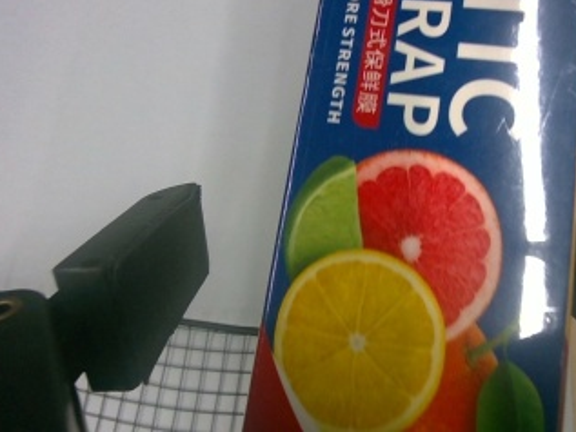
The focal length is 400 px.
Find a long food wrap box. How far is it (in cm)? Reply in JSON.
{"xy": [411, 342], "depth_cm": 7.4}
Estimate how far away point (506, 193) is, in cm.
7.6
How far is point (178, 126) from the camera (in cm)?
31.0
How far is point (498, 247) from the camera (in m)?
0.074
